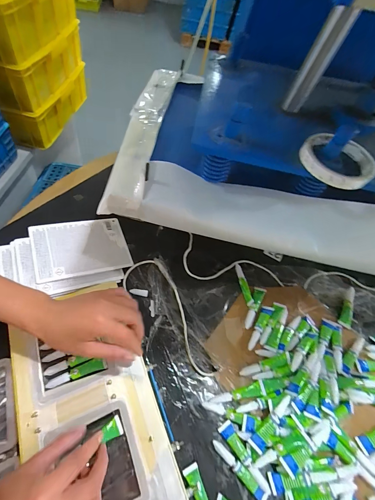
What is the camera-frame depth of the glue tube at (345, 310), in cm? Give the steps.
Edges: (352, 287), (344, 327)
True size across the view ~ 7.5 cm
Apparent size = sqrt((352 - 344)**2 + (327 - 287)**2) = 41 px
Focal length ~ 260 px
Distance = focal length * true size / apparent size = 260 * 7.5 / 41 = 47.6 cm
